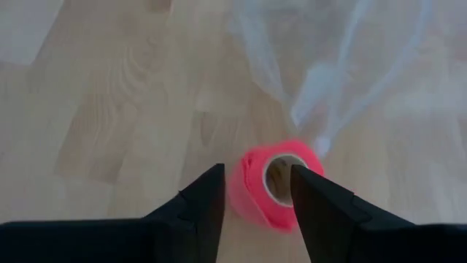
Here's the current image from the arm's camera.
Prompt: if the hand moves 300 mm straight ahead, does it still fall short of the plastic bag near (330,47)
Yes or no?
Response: No

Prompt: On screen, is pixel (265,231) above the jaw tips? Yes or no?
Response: No

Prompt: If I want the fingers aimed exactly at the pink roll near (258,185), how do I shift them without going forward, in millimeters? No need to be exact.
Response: 2 right, 16 down

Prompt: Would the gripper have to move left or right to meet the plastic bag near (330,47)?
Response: right

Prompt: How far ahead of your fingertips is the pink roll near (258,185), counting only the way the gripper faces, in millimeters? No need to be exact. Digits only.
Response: 14

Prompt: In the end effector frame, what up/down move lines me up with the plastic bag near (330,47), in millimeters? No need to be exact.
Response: 52 up

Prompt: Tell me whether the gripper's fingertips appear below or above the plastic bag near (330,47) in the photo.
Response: Below

